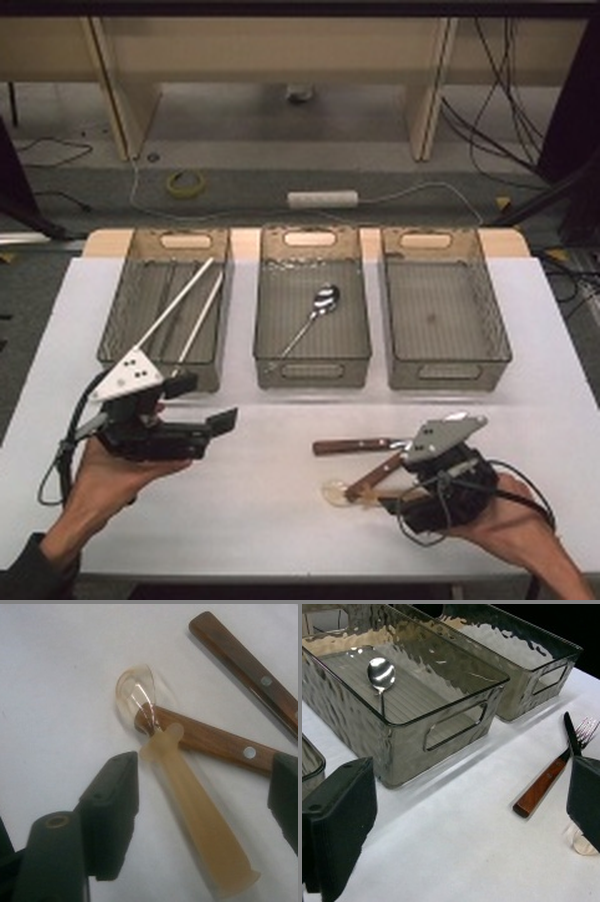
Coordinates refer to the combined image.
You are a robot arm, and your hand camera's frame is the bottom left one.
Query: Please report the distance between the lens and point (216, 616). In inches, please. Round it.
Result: about 7 in
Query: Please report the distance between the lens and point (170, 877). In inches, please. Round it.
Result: about 5 in
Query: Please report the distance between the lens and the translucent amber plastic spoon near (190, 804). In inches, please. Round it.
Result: about 5 in
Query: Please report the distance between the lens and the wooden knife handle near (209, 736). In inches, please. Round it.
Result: about 5 in
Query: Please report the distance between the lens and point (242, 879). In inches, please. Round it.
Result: about 4 in
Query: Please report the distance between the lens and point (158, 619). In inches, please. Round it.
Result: about 7 in
